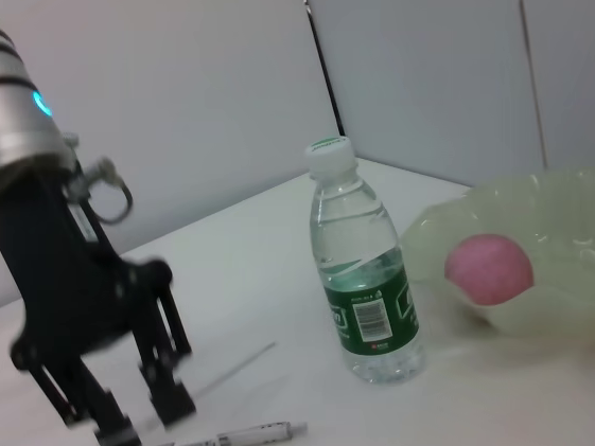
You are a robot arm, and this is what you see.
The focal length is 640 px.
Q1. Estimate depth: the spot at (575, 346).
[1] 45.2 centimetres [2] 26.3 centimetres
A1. 1

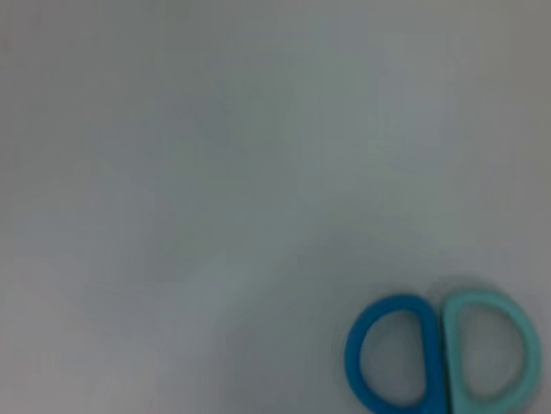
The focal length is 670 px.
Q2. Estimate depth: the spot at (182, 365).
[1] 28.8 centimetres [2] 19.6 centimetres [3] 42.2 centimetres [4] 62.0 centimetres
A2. 2

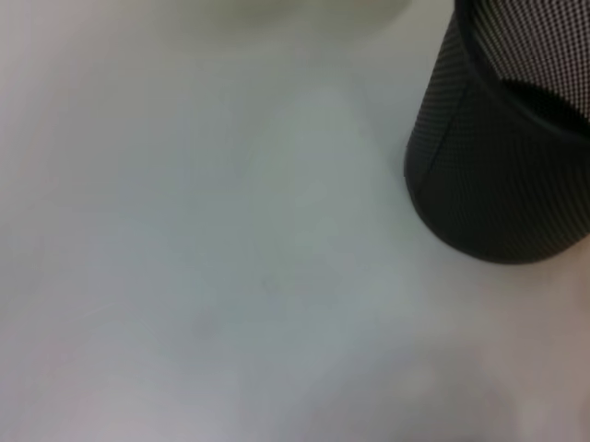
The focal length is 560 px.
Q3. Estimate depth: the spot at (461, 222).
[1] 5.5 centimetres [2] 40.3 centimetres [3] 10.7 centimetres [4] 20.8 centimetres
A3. 4

